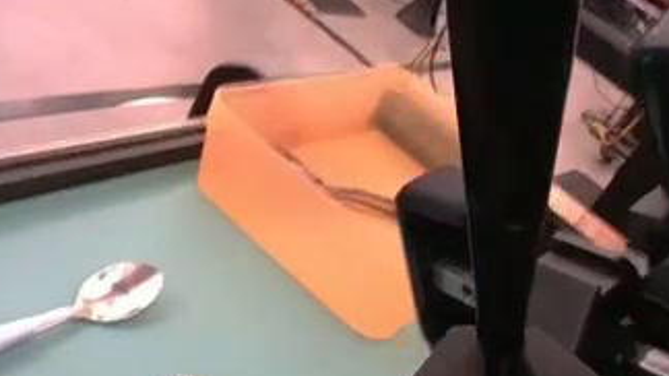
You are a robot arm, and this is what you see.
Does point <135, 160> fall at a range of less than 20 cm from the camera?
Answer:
No.
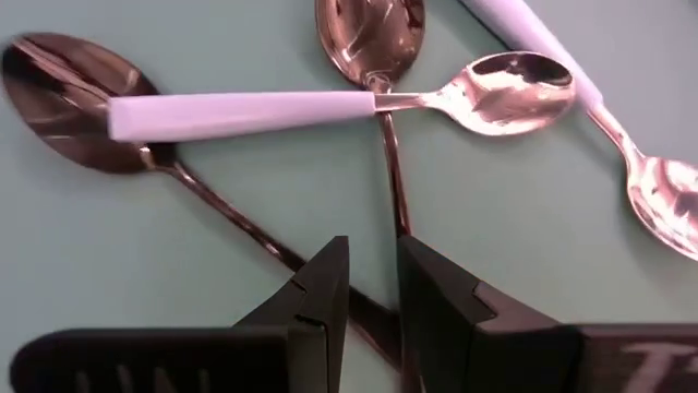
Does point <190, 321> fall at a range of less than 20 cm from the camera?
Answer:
Yes.
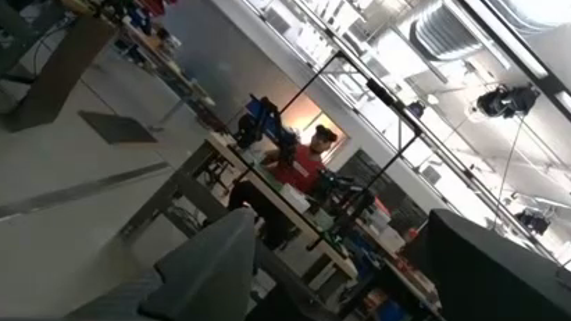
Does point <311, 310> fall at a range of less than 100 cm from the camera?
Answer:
No.
